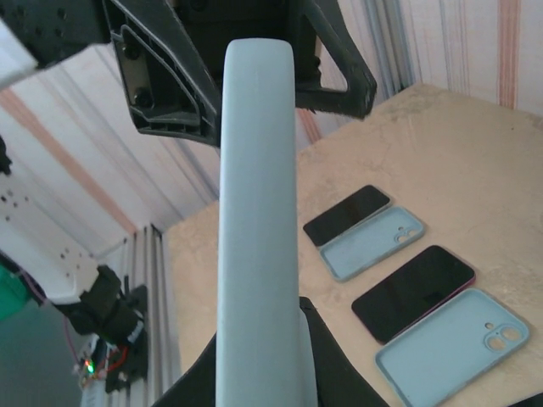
Operator: Say the depth of the spot at 210,154. Answer in cm.
Robot: I'd estimate 81.2 cm.
Operator: Say the depth of the spot at 499,99. Answer in cm.
Robot: I'd estimate 61.5 cm.
Operator: Say the depth of the spot at 64,283. Answer in cm.
Robot: I'd estimate 46.3 cm.
Operator: Say the depth of the spot at 423,33. Answer in cm.
Robot: I'd estimate 70.2 cm.
Operator: Say the depth of the spot at 337,308. Answer in cm.
Robot: I'd estimate 45.4 cm.
Operator: Say the depth of the spot at 260,59. Answer in cm.
Robot: I'd estimate 7.3 cm.
Operator: What is the direct line distance between the spot at 373,123 and the spot at 210,154 in cm?
Robot: Roughly 38.8 cm in a straight line.
